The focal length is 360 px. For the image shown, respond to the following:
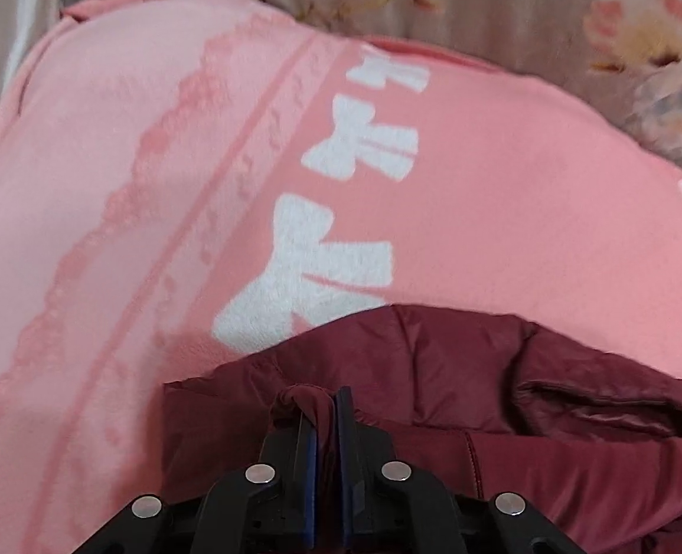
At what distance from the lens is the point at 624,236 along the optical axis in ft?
0.980

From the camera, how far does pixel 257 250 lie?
0.737ft

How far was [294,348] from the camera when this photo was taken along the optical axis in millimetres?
161

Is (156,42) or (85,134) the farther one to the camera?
(156,42)

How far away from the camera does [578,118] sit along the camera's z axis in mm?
381

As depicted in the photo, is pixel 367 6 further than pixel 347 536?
Yes

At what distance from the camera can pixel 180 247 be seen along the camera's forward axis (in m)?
0.221

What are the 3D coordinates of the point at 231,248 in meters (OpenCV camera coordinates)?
(-0.069, -0.019, 0.225)

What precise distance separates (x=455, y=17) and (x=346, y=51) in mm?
158

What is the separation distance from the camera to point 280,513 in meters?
0.062

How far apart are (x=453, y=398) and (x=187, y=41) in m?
0.380

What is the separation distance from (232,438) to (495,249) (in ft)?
0.747

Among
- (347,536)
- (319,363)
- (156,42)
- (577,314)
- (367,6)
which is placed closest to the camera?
(347,536)

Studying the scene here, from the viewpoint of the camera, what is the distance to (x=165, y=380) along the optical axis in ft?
0.558

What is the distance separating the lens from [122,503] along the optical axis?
130 millimetres

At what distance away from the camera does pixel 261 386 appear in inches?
6.02

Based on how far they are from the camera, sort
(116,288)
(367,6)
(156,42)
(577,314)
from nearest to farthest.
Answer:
(116,288) < (577,314) < (156,42) < (367,6)

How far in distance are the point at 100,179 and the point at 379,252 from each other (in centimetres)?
22.4

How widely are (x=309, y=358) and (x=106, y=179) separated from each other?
22.1cm

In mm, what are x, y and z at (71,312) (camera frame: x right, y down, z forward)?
(-169, 19, 182)

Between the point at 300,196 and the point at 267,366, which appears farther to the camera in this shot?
the point at 300,196

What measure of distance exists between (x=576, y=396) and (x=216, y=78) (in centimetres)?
36.0

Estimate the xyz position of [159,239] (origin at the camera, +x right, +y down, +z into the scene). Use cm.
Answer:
(-12.1, -2.7, 22.3)
